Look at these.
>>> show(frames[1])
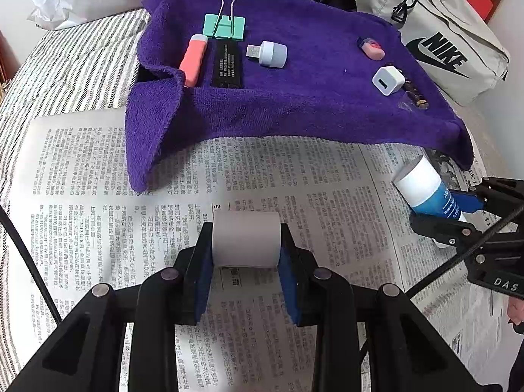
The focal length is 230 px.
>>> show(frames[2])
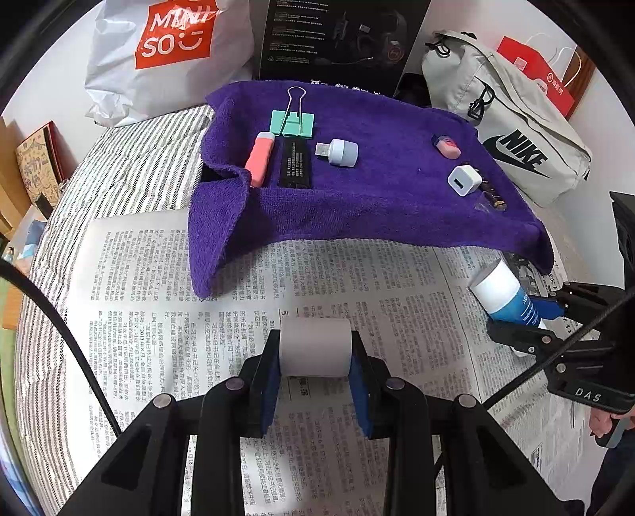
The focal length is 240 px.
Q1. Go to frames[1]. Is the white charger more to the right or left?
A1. right

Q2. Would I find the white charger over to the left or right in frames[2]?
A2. right

